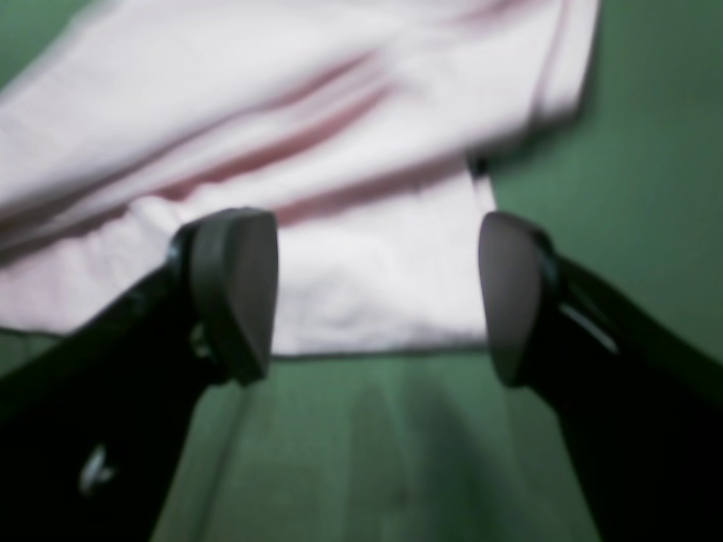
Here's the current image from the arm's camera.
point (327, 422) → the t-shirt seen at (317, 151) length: 137 mm
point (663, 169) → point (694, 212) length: 20 mm
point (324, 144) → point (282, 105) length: 39 mm
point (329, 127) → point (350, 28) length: 56 mm
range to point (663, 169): 152 mm
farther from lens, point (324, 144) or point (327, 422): point (324, 144)
